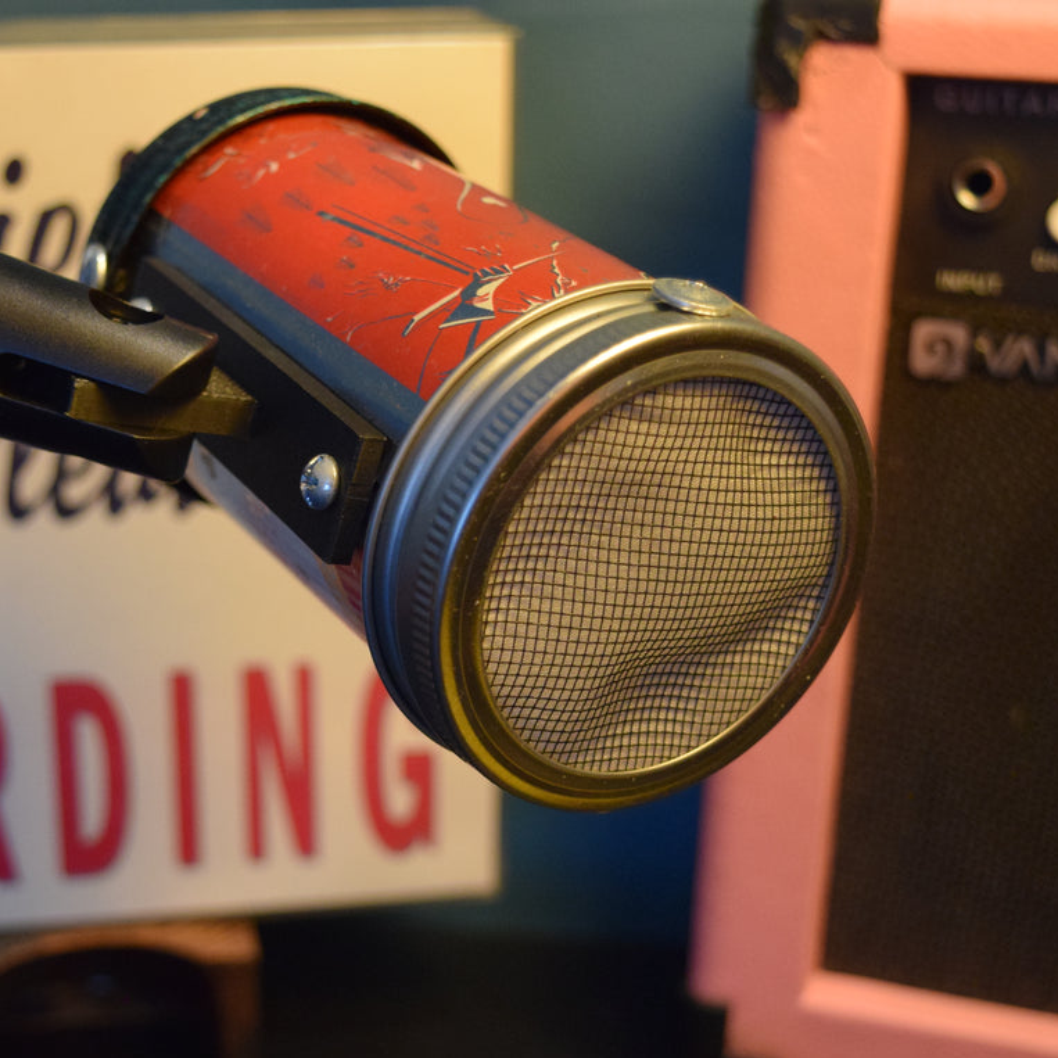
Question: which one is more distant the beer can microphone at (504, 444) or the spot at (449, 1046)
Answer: The spot at (449, 1046).

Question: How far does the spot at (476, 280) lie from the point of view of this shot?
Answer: 436 mm.

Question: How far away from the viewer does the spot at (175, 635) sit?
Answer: 687 mm.

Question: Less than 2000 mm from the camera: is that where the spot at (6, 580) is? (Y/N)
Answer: Y.

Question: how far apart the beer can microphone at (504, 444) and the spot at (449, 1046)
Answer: 339 mm.

